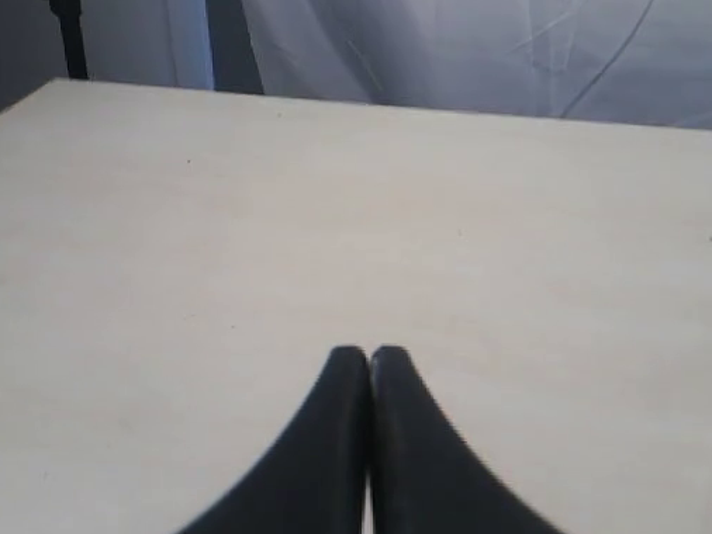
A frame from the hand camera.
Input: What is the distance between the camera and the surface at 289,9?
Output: Approximately 86.7 cm
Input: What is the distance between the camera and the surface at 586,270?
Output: Approximately 46.3 cm
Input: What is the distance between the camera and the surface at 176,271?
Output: Approximately 45.6 cm
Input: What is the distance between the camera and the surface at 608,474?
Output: Approximately 33.4 cm
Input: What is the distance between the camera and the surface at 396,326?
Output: Approximately 41.6 cm
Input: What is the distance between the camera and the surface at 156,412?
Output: Approximately 36.0 cm
